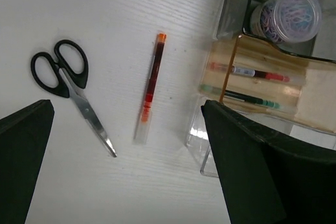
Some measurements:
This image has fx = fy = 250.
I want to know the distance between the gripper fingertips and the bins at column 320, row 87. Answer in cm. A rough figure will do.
31 cm
